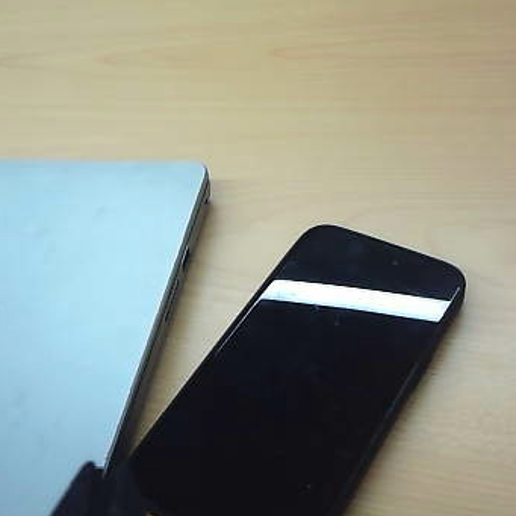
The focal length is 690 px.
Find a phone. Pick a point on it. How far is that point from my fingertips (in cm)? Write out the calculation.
Where the fingertips would meet: at (109, 494), depth ≈ 9.6 cm
Phone: at (253, 462), depth ≈ 26.5 cm
Ahead = object depth − fingertip depth = 26.5 − 9.6 = 16.9 cm
Right of the fingertips ≈ 4.0 cm
Down from the fingertips ≈ 5.3 cm
Total distance = √(ahead² + right² + down²) = √(16.9² + 4.0² + 5.3²) = 18.2 cm
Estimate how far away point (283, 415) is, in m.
0.28
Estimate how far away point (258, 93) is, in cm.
46.9
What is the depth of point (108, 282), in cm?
33.8
